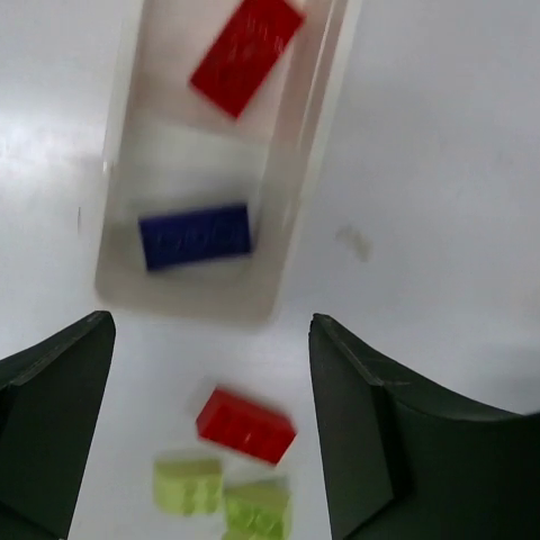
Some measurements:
Q: Which way along the image's horizontal axis does the red lego located at (x=262, y=27) need to go to meet the white tray located at (x=174, y=152)? Reply with left or right.
A: left
Q: width of the green lego located at (x=188, y=486) less than 0.03 m? Return a boolean.
A: false
Q: In which horizontal direction must the green lego located at (x=188, y=486) be translated to be centred in the frame?
A: right
Q: Is the red lego located at (x=262, y=27) down or up from the white tray located at (x=174, y=152), going by the image?
A: up
Q: To end up at the red lego located at (x=262, y=27), does the green lego located at (x=188, y=486) have to move farther from the camera or closer to it?
A: closer
Q: Ignoring left and right, is the green lego located at (x=188, y=486) up or down from the red lego located at (x=262, y=27) in the picture?
A: down
